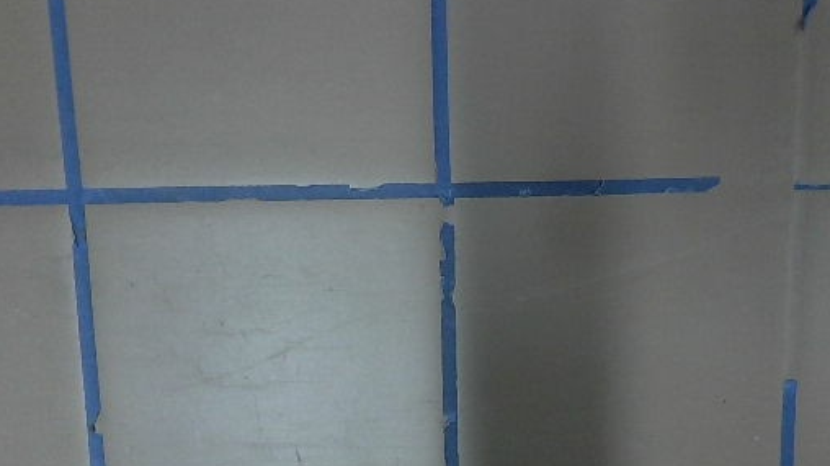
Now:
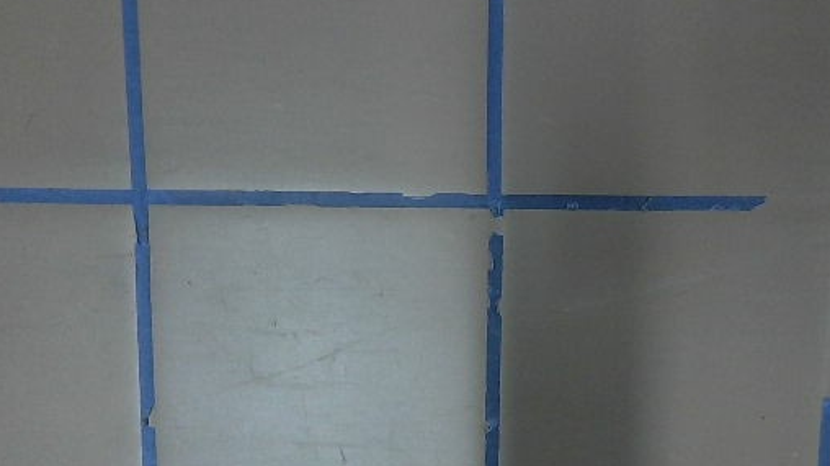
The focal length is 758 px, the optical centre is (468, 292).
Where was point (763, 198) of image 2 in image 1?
[718, 179]
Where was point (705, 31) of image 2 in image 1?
[653, 10]
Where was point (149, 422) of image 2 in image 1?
[96, 429]
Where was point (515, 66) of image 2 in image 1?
[460, 50]
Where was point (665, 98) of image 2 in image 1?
[615, 80]
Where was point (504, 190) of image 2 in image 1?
[453, 178]
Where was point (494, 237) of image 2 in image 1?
[445, 227]
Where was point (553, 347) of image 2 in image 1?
[509, 337]
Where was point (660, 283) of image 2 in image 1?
[617, 269]
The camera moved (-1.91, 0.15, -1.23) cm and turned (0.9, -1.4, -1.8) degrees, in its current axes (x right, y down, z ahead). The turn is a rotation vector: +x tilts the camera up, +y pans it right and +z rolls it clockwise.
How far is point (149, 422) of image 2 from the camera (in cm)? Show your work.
Match in image 1: (96, 429)
Lens distortion: small
Without the rotation = (96, 429) rotated by (-0.9, 1.4, 1.8) degrees = (113, 428)
Shift in x = 113 - 149 = -36 px
Pixels from centre = 113 - 468 = -355 px
Depth = (focal length * move right - pixels from centre * move ahead) / shift = (758 * (-1.91) - (-355) * (-1.23)) / (-36) = (-1447.78 - 436.65) / (-36) = -1884.43 / (-36) = 52.3 cm
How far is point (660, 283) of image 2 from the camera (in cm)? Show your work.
Match in image 1: (617, 269)
Lens distortion: small
Without the rotation = (617, 269) rotated by (-0.9, 1.4, 1.8) degrees = (637, 286)
Shift in x = 637 - 660 = -23 px
Pixels from centre = 637 - 468 = 169 px
Depth = (focal length * move right - pixels from centre * move ahead) / shift = (758 * (-1.91) - 169 * (-1.23)) / (-23) = (-1447.78 - (-207.87)) / (-23) = -1239.91 / (-23) = 53.9 cm
